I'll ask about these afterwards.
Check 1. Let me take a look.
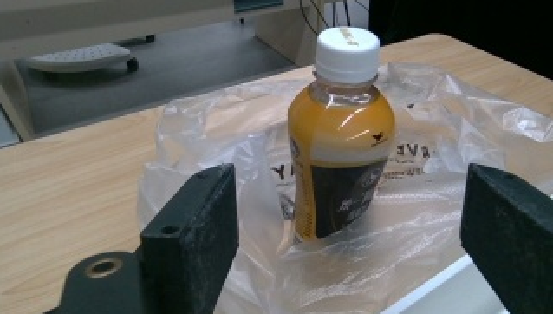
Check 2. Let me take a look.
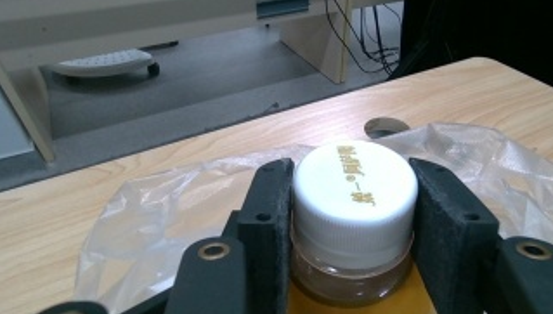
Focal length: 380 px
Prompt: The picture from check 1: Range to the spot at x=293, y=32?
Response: 71.3in

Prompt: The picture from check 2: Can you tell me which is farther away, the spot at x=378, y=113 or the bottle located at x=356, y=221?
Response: the spot at x=378, y=113

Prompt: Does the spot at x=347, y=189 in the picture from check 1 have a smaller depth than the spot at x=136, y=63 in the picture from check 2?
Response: yep

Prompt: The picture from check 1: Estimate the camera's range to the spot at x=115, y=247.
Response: 11.5in

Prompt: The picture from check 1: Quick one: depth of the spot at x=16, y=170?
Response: 14.3in

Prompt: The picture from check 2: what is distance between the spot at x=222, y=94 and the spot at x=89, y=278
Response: 60.7in

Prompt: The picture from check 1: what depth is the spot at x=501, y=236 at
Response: 3.1in

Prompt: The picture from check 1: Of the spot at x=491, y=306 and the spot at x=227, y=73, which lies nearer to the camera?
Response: the spot at x=491, y=306

